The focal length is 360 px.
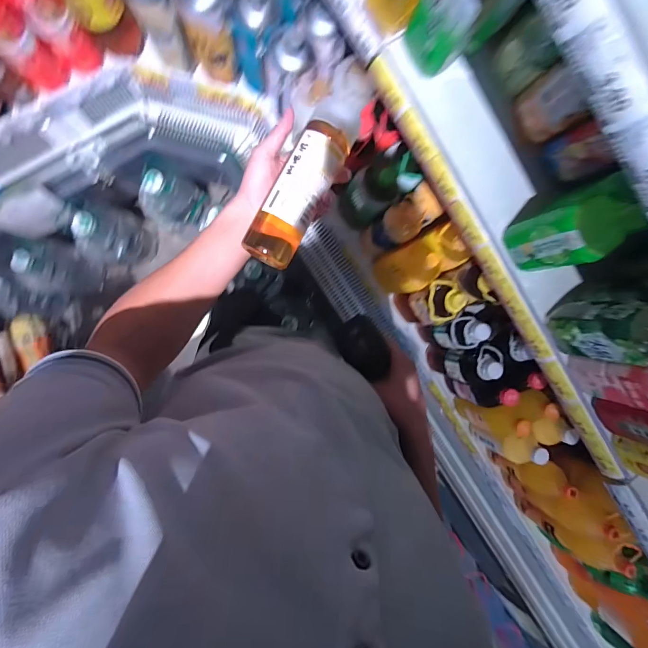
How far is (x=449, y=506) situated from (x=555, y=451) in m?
0.47

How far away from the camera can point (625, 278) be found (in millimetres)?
603

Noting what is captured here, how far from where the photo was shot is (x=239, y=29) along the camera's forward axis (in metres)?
0.82

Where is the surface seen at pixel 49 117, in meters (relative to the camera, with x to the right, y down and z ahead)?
(-0.746, -0.564, 1.006)

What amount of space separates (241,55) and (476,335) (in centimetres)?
88.4

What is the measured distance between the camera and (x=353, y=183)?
0.86 m

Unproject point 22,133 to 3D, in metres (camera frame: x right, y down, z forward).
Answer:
(-0.810, -0.513, 0.995)

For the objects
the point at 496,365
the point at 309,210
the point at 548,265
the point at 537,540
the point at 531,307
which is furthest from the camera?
the point at 537,540

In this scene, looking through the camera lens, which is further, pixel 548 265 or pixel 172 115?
pixel 172 115

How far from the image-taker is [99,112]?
3.443ft

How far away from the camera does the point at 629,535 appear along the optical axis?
85.4 cm

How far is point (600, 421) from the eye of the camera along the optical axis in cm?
68.9

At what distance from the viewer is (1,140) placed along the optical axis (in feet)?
3.23

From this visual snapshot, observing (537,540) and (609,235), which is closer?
(609,235)

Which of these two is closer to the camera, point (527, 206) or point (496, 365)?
point (527, 206)

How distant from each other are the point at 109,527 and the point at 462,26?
2.200 feet

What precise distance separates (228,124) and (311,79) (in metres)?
0.37

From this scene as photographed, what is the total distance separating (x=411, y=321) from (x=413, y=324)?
31mm

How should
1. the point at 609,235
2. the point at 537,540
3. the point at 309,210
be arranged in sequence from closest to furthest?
the point at 309,210 < the point at 609,235 < the point at 537,540

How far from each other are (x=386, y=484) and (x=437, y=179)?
1.830ft

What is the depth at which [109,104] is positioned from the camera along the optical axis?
104.8 cm

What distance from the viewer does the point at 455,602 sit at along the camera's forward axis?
0.25 meters

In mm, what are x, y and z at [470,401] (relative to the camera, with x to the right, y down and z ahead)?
(412, 215, 1000)
